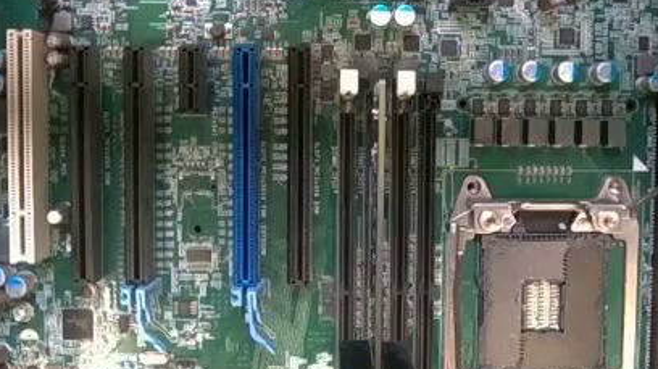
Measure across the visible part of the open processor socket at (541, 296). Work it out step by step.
Real span ≈ 7.7 cm
Edges: (444, 295), (637, 297)
Span in pixels = √((637 - 444)² + (297 - 295)²) = 193 px
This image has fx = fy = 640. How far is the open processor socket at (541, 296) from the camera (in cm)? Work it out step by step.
Distance = focal length × real span / span in pixels = 640 × 7.7 / 193 = 25.5 cm
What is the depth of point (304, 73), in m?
0.236
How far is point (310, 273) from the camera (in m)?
0.248
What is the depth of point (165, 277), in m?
0.248
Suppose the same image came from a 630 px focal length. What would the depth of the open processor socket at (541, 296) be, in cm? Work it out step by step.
Distance = focal length × real span / span in pixels = 630 × 7.7 / 193 = 25.1 cm
